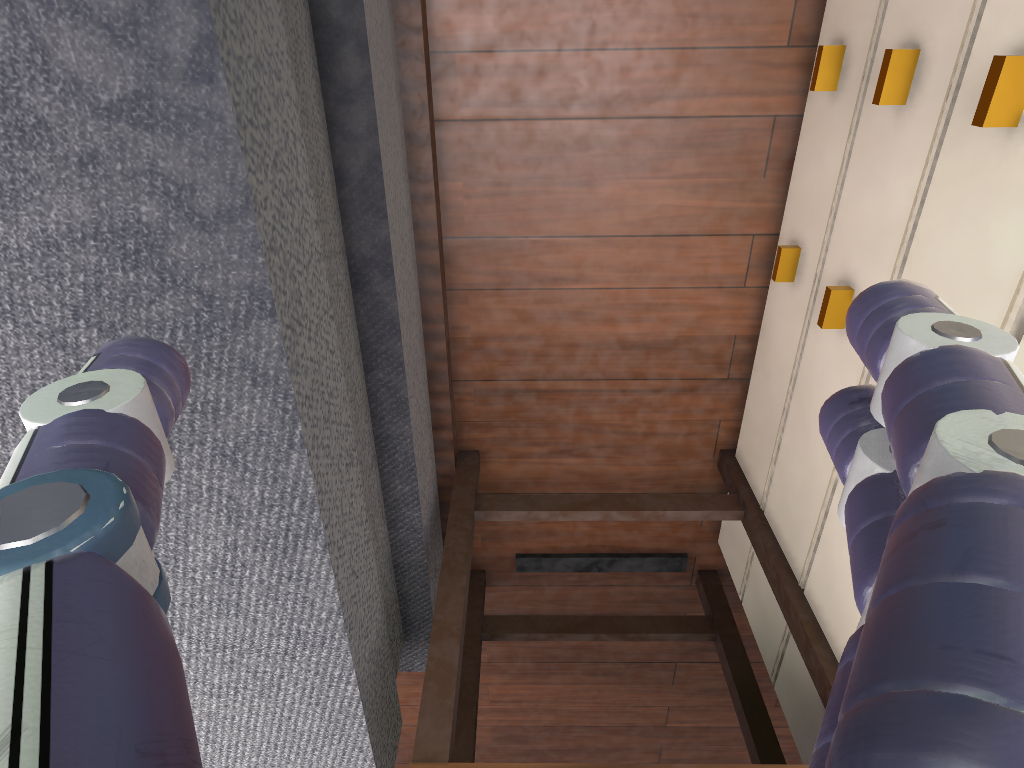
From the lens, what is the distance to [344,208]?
1.040m

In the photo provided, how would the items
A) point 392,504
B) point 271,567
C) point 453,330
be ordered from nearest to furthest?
1. point 271,567
2. point 392,504
3. point 453,330

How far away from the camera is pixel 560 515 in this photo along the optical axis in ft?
4.827

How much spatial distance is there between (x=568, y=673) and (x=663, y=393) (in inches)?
43.98

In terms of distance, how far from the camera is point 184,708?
63 mm

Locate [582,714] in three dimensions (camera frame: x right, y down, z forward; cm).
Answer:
(25.1, 117.7, 221.7)

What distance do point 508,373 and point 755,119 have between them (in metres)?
0.762

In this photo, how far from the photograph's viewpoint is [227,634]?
1003mm

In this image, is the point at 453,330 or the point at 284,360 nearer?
the point at 284,360

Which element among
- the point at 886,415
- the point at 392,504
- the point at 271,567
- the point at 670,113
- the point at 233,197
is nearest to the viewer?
the point at 886,415

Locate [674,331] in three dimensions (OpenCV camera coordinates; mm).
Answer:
(384, -124, 1472)

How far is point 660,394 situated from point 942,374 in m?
1.506

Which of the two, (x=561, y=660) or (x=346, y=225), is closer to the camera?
(x=346, y=225)

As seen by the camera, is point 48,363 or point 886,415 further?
point 48,363

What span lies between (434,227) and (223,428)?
2.132ft

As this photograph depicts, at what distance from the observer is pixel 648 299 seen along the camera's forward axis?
143.3cm

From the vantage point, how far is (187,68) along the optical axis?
59.8 cm

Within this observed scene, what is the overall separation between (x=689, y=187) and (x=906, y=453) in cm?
133.7

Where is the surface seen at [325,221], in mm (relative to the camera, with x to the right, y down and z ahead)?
(-290, -253, 968)

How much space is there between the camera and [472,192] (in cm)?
131.9

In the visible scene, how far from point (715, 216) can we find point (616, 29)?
1.392 feet

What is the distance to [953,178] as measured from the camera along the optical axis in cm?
79.0

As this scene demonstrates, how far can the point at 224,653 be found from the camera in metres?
1.027
